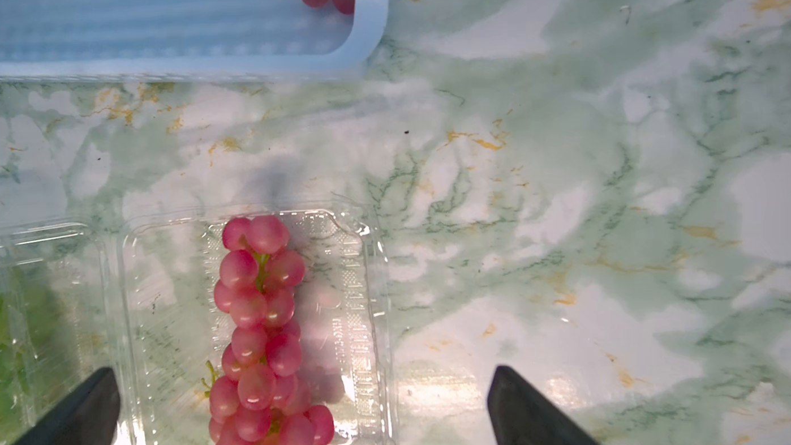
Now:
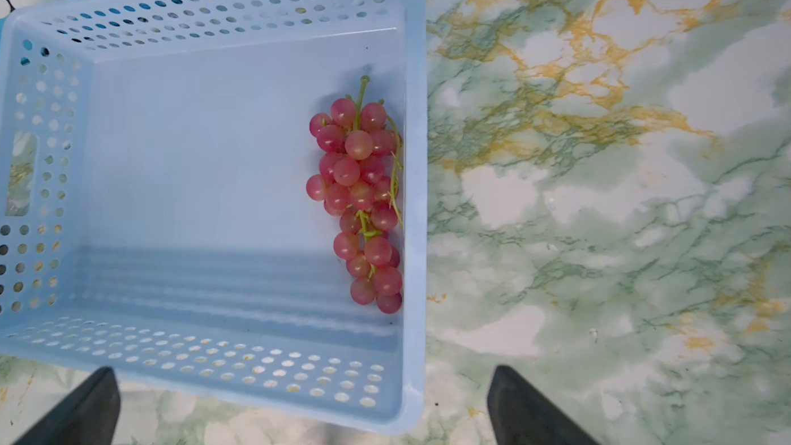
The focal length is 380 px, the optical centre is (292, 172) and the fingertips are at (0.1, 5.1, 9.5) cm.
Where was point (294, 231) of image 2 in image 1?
out of view
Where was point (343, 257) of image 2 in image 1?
out of view
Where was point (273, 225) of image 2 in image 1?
out of view
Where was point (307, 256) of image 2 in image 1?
out of view
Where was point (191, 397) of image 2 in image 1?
[104, 164]
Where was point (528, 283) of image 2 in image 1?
out of view
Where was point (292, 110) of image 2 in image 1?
out of view
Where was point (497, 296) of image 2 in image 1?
out of view
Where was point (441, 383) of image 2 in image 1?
[414, 105]
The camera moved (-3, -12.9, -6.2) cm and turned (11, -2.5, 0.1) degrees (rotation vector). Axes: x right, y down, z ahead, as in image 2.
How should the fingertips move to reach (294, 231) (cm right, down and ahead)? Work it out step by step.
Match in image 1: out of view, so can't triangulate
Depth ≈ 30.0 cm
Right of the camera ≈ 0.2 cm
Down from the camera ≈ 4.3 cm
From the fingertips = (right, down, depth) - fingertips = (0.2, 4.3, 30.0) - (0.1, 5.1, 9.5) = (0.1, -0.8, 20.5) cm
Is that point where the fingertips would close? no
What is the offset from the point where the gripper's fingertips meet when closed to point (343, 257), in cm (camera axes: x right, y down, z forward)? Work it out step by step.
Match in image 1: out of view, so can't triangulate
Depth ≈ 26.3 cm
Right of the camera ≈ 3.5 cm
Down from the camera ≈ 5.5 cm
From the fingertips = (right, down, depth) - fingertips = (3.5, 5.5, 26.3) - (0.1, 5.1, 9.5) = (3.4, 0.4, 16.8) cm
Is that point where the fingertips would close? no
